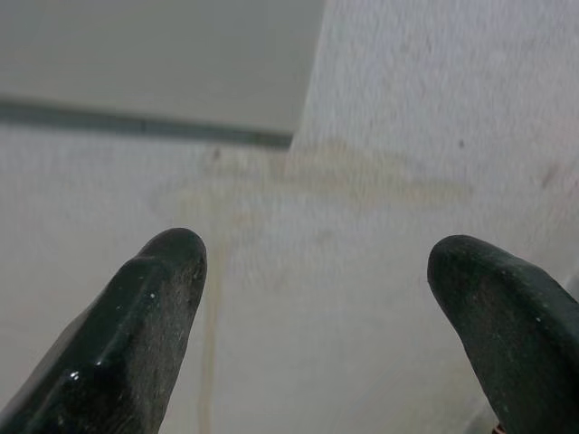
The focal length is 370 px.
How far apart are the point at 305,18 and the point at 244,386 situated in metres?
0.253

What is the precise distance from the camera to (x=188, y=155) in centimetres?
17.6

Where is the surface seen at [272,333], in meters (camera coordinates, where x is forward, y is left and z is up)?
(0.258, 0.014, -0.082)

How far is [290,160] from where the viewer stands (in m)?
0.190

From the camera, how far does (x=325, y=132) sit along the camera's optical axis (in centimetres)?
18.6

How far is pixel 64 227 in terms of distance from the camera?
7.16 inches

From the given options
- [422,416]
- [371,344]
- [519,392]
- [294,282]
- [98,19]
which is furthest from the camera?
[422,416]

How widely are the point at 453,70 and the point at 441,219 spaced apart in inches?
3.65

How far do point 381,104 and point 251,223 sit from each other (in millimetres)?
93

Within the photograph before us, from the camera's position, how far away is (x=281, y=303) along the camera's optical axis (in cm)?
24.4

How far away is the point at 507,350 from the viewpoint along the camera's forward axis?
7.2 cm

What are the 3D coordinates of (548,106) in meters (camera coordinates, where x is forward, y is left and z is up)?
(0.207, -0.144, 0.062)

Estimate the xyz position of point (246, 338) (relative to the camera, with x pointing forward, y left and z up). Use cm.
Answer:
(25.5, 3.2, -8.5)

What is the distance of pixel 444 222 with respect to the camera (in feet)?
0.781

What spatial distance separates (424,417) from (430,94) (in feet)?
1.119

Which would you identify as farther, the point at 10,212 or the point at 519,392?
the point at 10,212

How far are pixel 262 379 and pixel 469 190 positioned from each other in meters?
0.201

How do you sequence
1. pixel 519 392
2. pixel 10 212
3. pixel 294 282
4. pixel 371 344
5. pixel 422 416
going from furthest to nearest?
pixel 422 416, pixel 371 344, pixel 294 282, pixel 10 212, pixel 519 392

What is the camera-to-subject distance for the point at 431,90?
0.186m

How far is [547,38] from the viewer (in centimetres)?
18.3

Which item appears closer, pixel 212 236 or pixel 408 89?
pixel 408 89

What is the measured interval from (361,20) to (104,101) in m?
0.115
